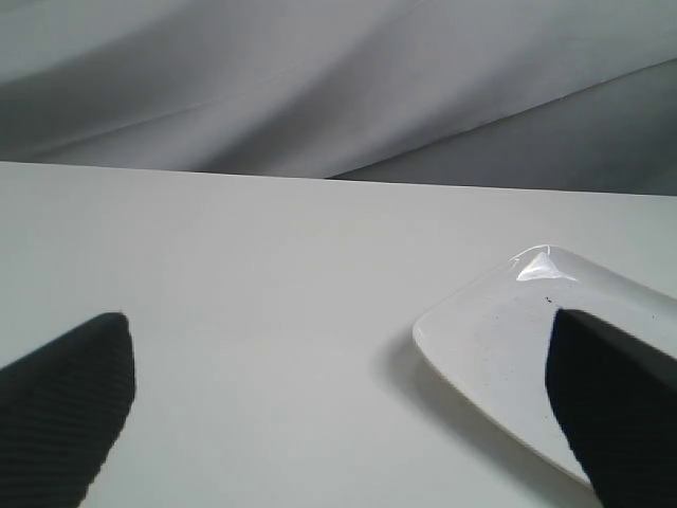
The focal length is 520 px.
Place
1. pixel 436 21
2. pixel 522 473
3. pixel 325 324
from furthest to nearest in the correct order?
pixel 436 21
pixel 325 324
pixel 522 473

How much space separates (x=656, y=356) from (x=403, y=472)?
0.24m

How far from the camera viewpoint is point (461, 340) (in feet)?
1.31

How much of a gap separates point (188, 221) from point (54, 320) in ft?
0.54

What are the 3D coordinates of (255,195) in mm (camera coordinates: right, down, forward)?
(-90, -39, 574)

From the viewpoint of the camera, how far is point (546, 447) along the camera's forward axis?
1.040 ft

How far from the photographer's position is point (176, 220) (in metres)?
0.51

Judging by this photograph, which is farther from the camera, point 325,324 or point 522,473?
point 325,324

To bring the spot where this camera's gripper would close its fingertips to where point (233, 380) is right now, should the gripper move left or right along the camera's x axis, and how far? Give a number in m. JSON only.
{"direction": "left", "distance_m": 0.071}

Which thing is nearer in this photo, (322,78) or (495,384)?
(495,384)

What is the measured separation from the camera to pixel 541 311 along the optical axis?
17.03 inches

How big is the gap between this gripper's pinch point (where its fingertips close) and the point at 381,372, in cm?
25.7

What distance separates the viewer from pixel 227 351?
0.37 metres

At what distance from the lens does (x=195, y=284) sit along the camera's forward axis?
430 mm

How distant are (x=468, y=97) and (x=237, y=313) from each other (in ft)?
1.56

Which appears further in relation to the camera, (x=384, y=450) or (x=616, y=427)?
(x=384, y=450)

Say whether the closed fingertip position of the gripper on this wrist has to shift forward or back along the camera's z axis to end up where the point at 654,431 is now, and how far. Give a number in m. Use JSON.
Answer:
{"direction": "back", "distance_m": 0.034}

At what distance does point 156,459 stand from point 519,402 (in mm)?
230

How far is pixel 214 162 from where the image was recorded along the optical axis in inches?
28.83

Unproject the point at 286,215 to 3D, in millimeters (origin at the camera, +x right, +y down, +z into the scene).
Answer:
(-53, -16, 541)

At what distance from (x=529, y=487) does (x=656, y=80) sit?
66.7cm

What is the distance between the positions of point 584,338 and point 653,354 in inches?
0.51

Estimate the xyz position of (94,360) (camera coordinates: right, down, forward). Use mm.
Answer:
(-47, 25, 102)

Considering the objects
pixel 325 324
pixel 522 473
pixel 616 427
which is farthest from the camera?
pixel 325 324

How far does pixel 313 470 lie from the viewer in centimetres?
29.9

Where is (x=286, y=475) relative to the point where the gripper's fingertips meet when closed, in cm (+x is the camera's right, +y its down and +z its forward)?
(-3.0, 10.6, 17.6)

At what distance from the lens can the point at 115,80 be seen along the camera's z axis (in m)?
0.67
